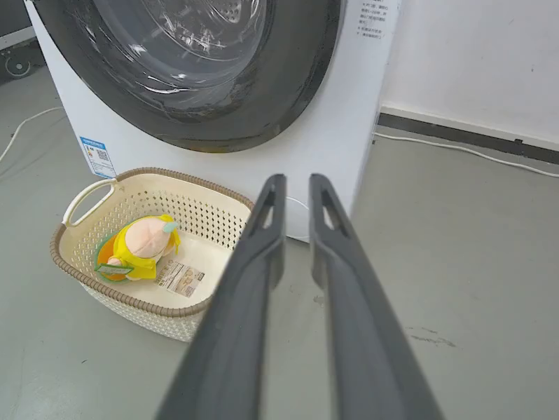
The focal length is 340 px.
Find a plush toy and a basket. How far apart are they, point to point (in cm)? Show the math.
Plush toy: at (145, 242), depth: about 55.1 cm
Basket: at (151, 191), depth: about 67.6 cm
Offset across the image: about 8.3 cm
Depth offset = 67.6 - 55.1 = 12.5 cm
Straight-line distance = sqrt(offset across the image^2 + depth offset^2) = sqrt(8.3^2 + 12.5^2) = 15.0 cm
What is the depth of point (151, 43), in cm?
57.5
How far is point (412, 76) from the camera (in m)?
0.966
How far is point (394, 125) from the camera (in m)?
1.070
